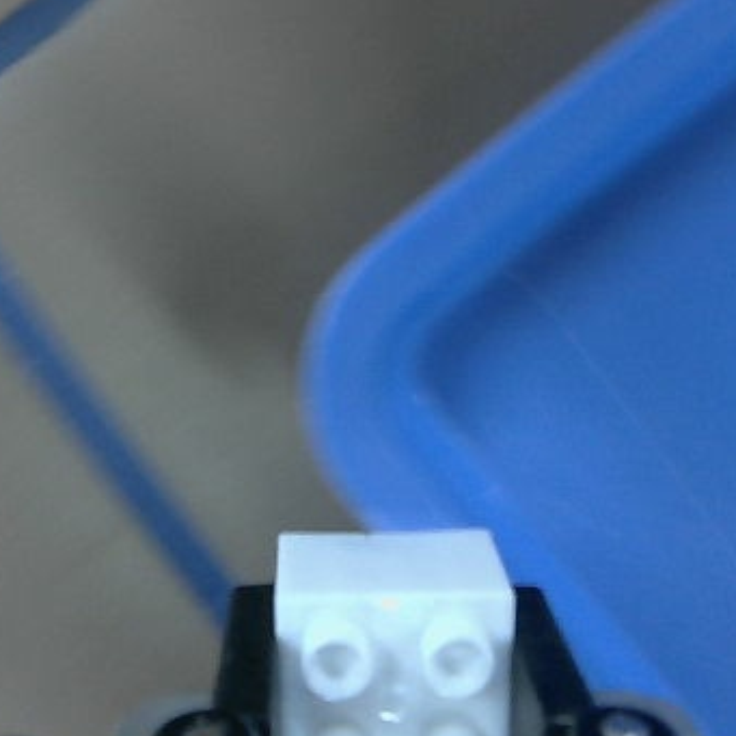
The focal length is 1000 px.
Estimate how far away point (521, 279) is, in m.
0.234
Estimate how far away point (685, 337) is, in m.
0.236
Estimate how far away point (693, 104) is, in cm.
23.1
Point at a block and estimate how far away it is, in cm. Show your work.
Location: (391, 620)
Opposite edges: (279, 661), (510, 661)
Size in pixels = 510 - 279 = 231 px
Actual size ≈ 3.1 cm
Depth = focal length * actual size / size in pixels = 1000 * 3.1 / 231 = 13.4 cm
